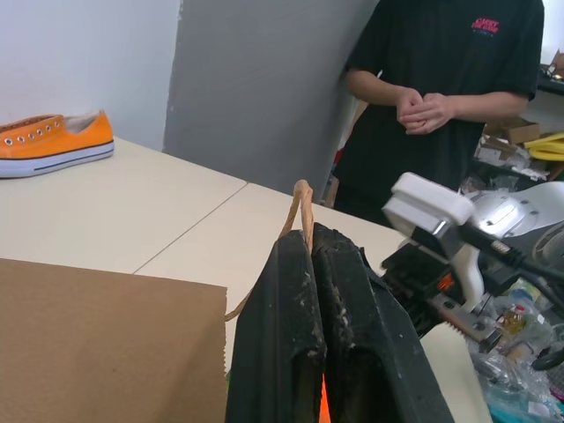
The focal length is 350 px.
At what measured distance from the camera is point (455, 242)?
0.19 metres

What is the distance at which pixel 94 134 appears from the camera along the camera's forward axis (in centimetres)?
59.5

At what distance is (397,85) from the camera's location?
895 mm

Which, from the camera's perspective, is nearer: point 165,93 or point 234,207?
point 234,207

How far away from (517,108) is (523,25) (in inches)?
7.72

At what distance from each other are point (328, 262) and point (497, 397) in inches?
47.53

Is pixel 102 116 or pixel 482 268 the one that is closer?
pixel 482 268

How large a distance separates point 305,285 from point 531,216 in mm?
261

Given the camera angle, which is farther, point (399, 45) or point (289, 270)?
point (399, 45)

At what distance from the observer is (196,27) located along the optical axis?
2.865 feet

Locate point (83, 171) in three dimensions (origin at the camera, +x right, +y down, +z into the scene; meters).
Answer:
(-0.324, -0.067, 0.554)

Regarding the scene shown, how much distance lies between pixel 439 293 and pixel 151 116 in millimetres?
859

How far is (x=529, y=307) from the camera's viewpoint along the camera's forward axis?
122.2 centimetres

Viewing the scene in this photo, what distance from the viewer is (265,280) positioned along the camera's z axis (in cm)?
7.1

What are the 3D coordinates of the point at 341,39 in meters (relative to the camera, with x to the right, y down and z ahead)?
(0.151, -0.458, 0.910)

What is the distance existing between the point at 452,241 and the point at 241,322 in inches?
6.30

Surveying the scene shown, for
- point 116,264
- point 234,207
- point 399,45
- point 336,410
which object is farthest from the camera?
point 399,45

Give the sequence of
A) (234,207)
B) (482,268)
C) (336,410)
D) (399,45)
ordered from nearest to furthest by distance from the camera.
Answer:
(336,410) → (482,268) → (234,207) → (399,45)

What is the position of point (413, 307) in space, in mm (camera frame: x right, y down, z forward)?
(88, 64, 235)

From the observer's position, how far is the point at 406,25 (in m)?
0.87

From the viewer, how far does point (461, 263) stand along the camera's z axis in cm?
21.8

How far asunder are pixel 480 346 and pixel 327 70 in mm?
880

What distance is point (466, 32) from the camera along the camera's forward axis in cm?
84.2
